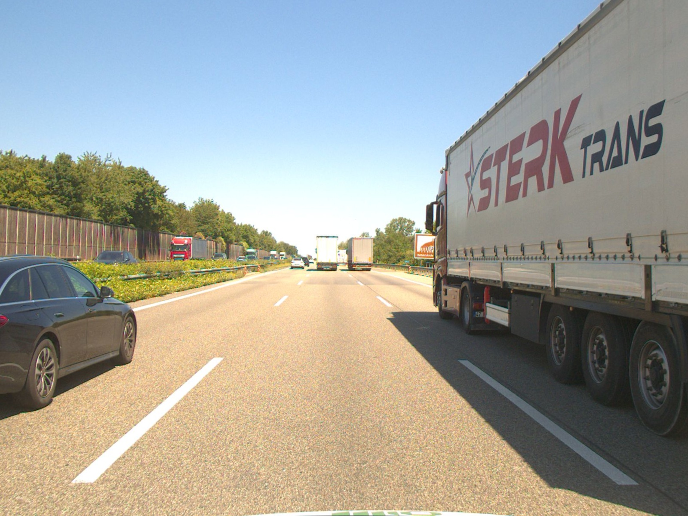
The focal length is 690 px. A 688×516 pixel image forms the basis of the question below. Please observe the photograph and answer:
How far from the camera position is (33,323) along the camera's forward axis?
677 cm

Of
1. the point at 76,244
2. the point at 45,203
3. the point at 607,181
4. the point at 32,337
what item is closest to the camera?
the point at 32,337

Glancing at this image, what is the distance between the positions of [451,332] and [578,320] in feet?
20.6

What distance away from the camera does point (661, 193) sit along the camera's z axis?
597 centimetres

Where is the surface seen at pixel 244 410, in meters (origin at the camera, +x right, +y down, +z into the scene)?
(-1.00, 1.46, 6.98)

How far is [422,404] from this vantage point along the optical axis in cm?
740

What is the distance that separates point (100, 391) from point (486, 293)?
7436 mm

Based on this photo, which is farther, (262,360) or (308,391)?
(262,360)

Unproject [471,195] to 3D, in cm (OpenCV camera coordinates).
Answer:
(260, -123, 1419)

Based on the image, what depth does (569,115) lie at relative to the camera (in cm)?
826

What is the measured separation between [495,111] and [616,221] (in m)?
5.28

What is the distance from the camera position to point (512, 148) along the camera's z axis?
10.7m

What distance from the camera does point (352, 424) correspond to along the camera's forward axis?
6.48 meters

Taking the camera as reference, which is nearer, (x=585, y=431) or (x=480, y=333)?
(x=585, y=431)

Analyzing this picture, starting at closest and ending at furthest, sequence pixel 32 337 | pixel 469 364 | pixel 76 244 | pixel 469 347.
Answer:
pixel 32 337
pixel 469 364
pixel 469 347
pixel 76 244

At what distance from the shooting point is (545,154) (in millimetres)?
9105

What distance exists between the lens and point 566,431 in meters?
6.22

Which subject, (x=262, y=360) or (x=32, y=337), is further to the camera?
(x=262, y=360)

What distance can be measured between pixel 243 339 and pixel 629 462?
866 cm

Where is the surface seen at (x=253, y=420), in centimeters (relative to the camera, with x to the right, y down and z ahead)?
(-85, 146, 655)

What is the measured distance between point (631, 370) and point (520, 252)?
3.88 meters

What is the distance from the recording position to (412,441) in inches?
231

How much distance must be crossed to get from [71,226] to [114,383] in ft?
235
